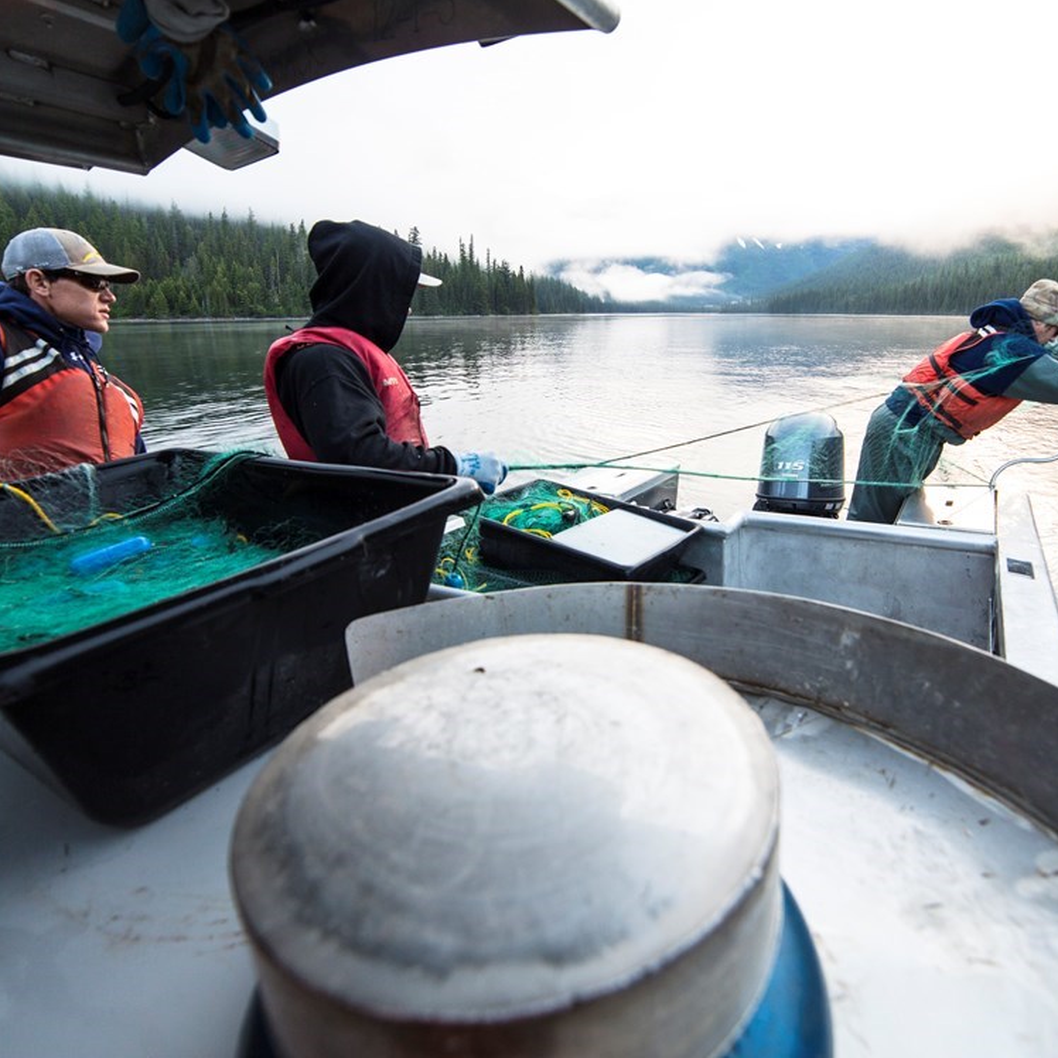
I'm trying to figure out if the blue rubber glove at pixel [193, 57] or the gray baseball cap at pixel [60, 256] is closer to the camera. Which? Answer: blue rubber glove
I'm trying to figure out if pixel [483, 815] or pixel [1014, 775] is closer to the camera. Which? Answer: pixel [483, 815]
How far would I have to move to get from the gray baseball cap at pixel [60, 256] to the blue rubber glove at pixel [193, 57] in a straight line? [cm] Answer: 96.7
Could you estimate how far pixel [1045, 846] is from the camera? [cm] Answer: 86.1
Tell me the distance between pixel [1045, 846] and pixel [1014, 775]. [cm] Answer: 7.4
